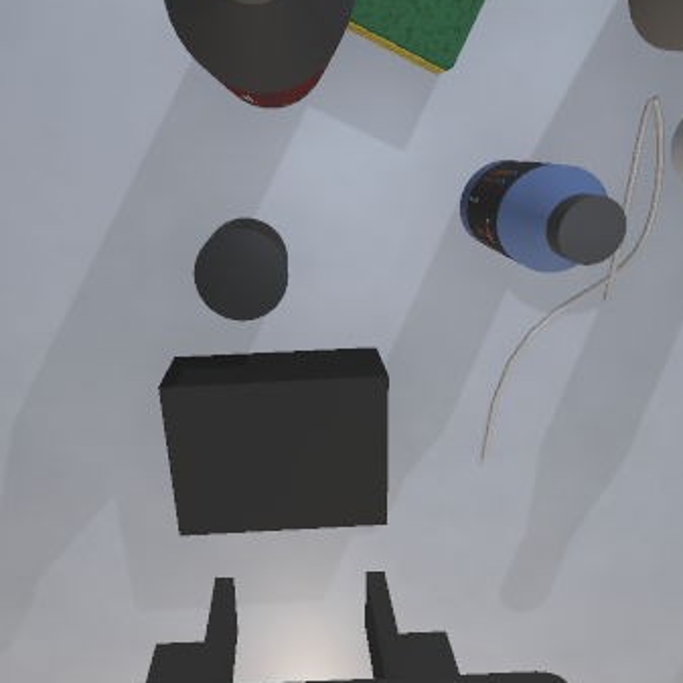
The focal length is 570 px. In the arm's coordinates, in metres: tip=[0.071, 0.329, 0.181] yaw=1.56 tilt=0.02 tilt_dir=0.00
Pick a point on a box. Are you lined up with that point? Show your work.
Box: pixel (276, 440)
Spot straight below the gripper: (292, 330)
Offset right in the picture ~ -0.011 m
Offset up in the picture ~ -0.053 m
Picture right, in the arm's axes = (cos(yaw), sin(yaw)) = (cos(1.56), sin(1.56)) = (0.011, 1.000)
Picture up, in the arm's axes = (-sin(yaw), cos(yaw)) = (-1.000, 0.011)
Move = offset right * picture right + offset up * picture up = -0.011 * (0.011, 1.000) + (-0.053) * (-1.000, 0.011) = (0.053, -0.012) m
Target = tip + move = (0.071, 0.329) + (0.053, -0.012) = (0.124, 0.317) m
Length of the move = sqrt(0.053**2 + (-0.012)**2) = 0.054 m
Lined up (within 0.02 m)? 0.054 >= 0.02, so no
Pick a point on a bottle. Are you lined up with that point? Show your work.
Bottle: pixel (542, 213)
Spot straight below the gripper: (292, 330)
Offset right in the picture ~ 0.117 m
Offset up in the picture ~ 0.085 m
Picture right, in the arm's axes = (cos(yaw), sin(yaw)) = (cos(1.56), sin(1.56)) = (0.011, 1.000)
Picture up, in the arm's axes = (-sin(yaw), cos(yaw)) = (-1.000, 0.011)
Move = offset right * picture right + offset up * picture up = 0.117 * (0.011, 1.000) + 0.085 * (-1.000, 0.011) = (-0.084, 0.118) m
Target = tip + move = (0.071, 0.329) + (-0.084, 0.118) = (-0.013, 0.447) m
Length of the move = sqrt((-0.084)**2 + 0.118**2) = 0.145 m
Lined up (within 0.02 m)? 0.145 >= 0.02, so no
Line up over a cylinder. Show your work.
Cylinder: pixel (242, 270)
Spot straight below the gripper: (292, 330)
Offset right in the picture ~ -0.027 m
Offset up in the picture ~ 0.051 m
Picture right, in the arm's axes = (cos(yaw), sin(yaw)) = (cos(1.56), sin(1.56)) = (0.011, 1.000)
Picture up, in the arm's axes = (-sin(yaw), cos(yaw)) = (-1.000, 0.011)
Move = offset right * picture right + offset up * picture up = -0.027 * (0.011, 1.000) + 0.051 * (-1.000, 0.011) = (-0.051, -0.026) m
Target = tip + move = (0.071, 0.329) + (-0.051, -0.026) = (0.020, 0.303) m
Length of the move = sqrt((-0.051)**2 + (-0.026)**2) = 0.057 m
Lined up already (within 0.02 m)? 0.057 >= 0.02, so no
